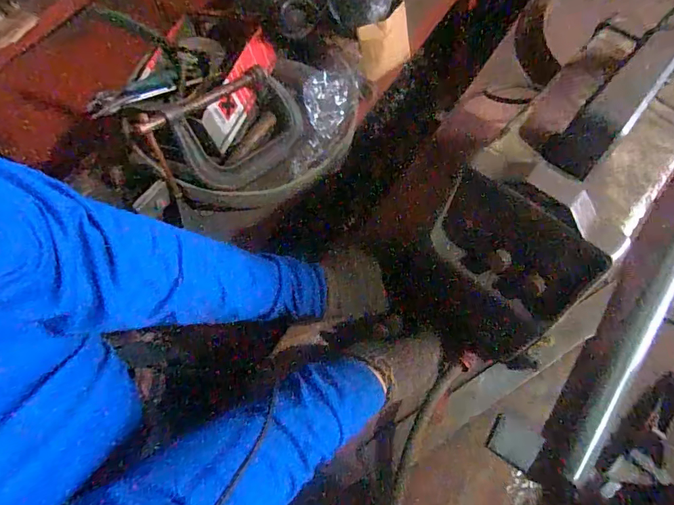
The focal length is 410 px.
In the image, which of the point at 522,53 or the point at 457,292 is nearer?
the point at 457,292

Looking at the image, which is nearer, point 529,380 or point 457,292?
point 457,292

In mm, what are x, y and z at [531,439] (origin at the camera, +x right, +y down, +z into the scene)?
(234, 223, 472)

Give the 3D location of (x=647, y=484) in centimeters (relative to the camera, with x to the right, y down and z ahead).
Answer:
(33.4, 24.9, 41.5)

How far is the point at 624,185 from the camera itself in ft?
1.147

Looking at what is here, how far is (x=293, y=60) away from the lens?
2.666 ft

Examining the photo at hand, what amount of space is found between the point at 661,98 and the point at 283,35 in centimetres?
63.0

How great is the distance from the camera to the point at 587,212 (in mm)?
326

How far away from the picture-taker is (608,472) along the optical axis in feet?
1.461

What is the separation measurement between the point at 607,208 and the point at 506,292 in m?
0.117

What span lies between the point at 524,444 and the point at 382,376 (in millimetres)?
211

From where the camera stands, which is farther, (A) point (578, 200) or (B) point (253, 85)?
(B) point (253, 85)

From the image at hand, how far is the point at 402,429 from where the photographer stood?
47.0cm

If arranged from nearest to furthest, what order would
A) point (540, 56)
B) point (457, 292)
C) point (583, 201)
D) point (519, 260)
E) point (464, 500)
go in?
point (583, 201)
point (519, 260)
point (457, 292)
point (464, 500)
point (540, 56)

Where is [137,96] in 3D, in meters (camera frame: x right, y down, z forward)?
(-0.333, -0.264, 0.727)

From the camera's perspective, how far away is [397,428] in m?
0.472

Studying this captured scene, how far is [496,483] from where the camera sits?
0.475 meters

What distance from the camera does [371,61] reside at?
2.693 feet

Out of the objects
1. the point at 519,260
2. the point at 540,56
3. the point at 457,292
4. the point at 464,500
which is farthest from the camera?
the point at 540,56

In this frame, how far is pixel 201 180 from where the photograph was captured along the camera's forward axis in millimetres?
686

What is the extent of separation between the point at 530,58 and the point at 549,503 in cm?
71.0

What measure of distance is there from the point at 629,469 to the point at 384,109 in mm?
669

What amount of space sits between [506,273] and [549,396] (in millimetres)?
215
